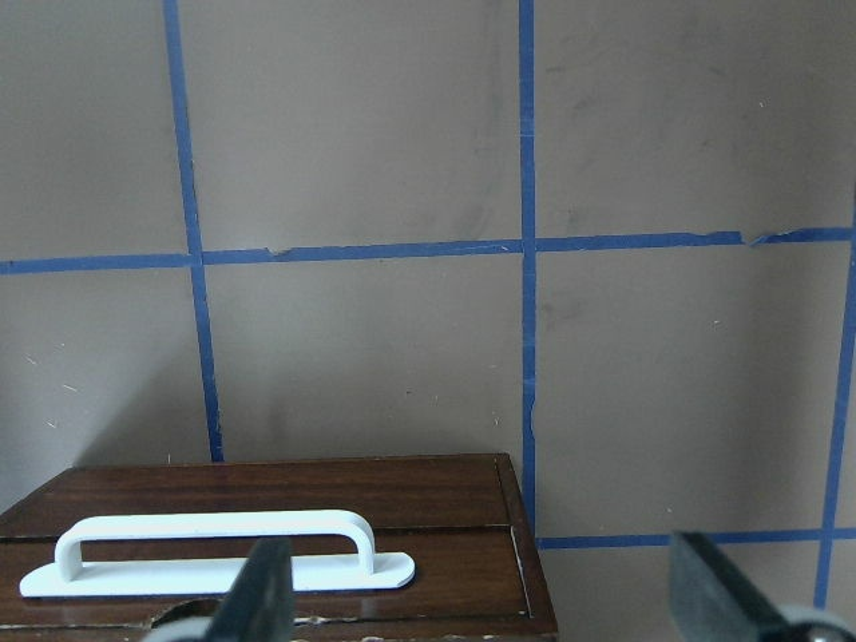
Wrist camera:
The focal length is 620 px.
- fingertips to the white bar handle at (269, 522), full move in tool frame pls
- left: 9.9 cm, down: 6.4 cm and forward: 16.5 cm
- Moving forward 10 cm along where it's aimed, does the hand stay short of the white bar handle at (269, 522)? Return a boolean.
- true
